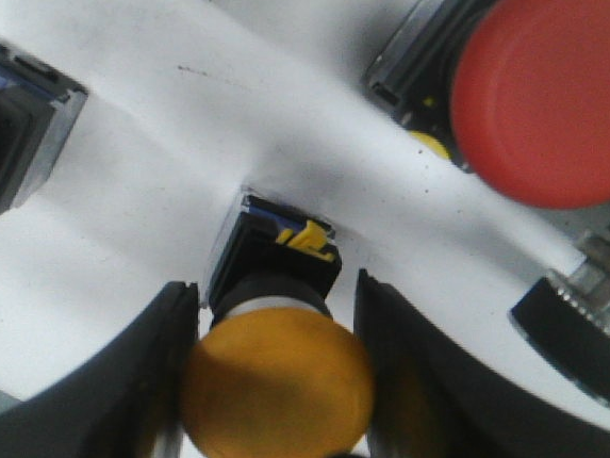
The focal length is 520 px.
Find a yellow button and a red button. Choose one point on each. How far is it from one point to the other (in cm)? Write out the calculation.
Yellow button: pixel (277, 389), depth ~ 9.7 cm
Red button: pixel (534, 93), depth ~ 7.9 cm
Offset across the image ~ 6.4 cm
Depth offset = 9.7 - 7.9 = 1.8 cm
Straight-line distance = sqrt(offset across the image**2 + depth offset**2) = sqrt(6.4**2 + 1.8**2) = 6.6 cm
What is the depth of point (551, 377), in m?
0.188
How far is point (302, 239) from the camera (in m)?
0.141
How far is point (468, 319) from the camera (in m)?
0.180
